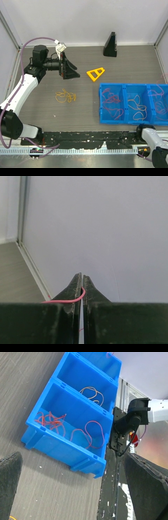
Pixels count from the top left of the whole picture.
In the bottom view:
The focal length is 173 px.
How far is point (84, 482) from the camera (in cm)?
48.6
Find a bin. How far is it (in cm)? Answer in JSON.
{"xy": [69, 446], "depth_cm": 37.8}
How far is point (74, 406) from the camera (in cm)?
48.0
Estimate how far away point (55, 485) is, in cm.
43.8
